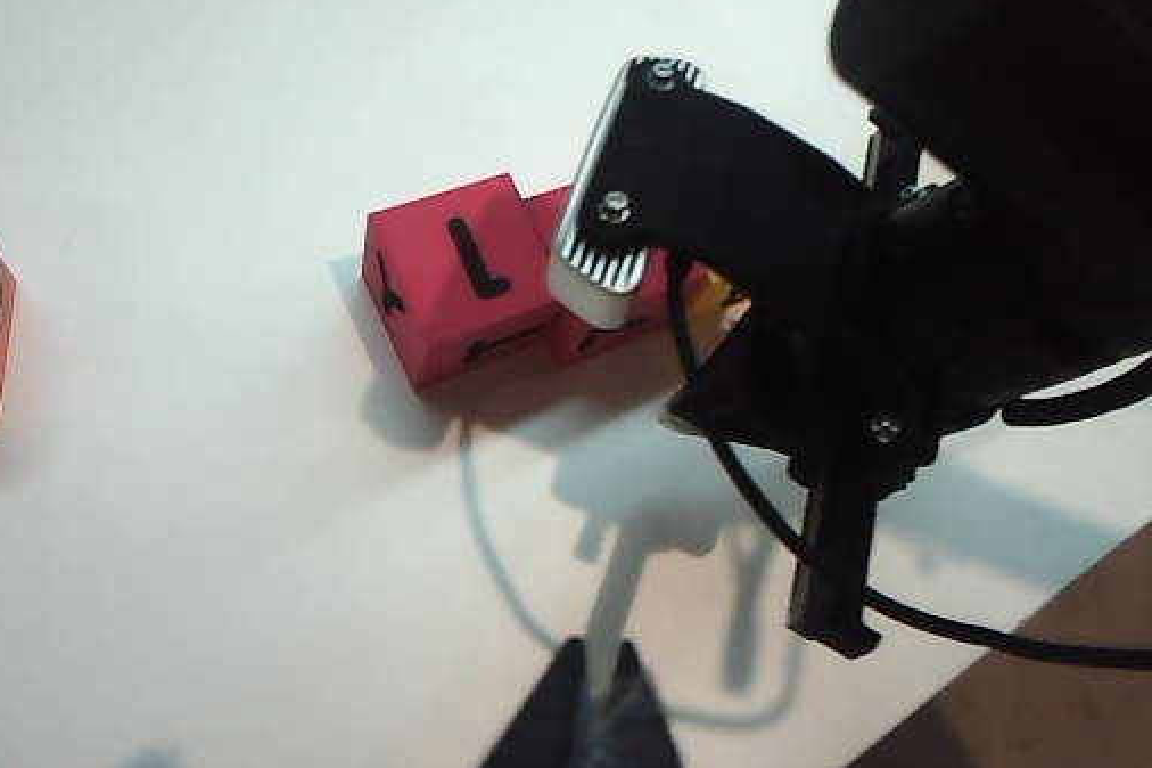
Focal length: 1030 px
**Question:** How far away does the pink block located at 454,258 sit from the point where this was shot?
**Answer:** 32.2 cm.

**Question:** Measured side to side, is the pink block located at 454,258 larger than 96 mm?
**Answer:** Nope.

